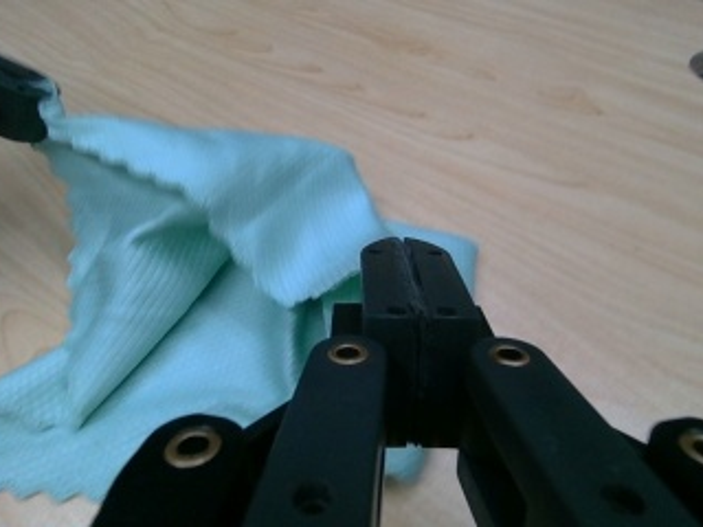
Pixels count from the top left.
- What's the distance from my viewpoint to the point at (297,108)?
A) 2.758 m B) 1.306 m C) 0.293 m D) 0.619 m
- C) 0.293 m
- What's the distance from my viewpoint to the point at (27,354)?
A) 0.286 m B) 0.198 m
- B) 0.198 m
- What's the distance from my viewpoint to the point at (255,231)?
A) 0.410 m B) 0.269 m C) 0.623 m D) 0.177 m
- D) 0.177 m
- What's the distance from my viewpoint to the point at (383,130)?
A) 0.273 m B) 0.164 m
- A) 0.273 m
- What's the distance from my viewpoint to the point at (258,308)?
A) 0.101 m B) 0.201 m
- B) 0.201 m
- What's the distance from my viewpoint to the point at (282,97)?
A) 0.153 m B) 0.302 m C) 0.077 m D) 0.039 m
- B) 0.302 m
